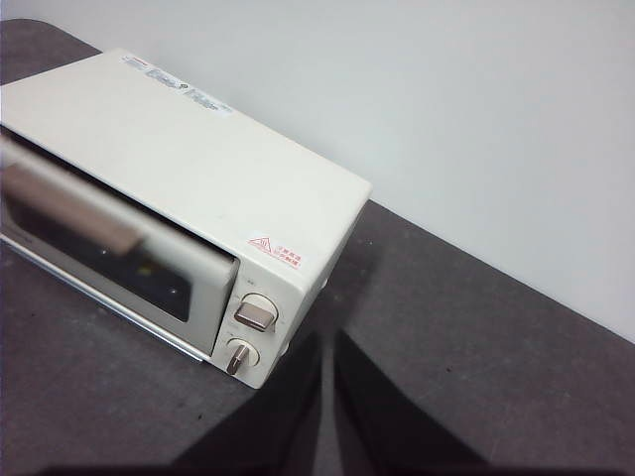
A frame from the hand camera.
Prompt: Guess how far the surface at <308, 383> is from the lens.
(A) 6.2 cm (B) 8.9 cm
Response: (B) 8.9 cm

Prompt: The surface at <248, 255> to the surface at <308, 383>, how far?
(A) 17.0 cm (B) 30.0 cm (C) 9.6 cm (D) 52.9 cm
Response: (B) 30.0 cm

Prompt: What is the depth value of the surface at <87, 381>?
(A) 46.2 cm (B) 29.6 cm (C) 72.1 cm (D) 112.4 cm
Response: (A) 46.2 cm

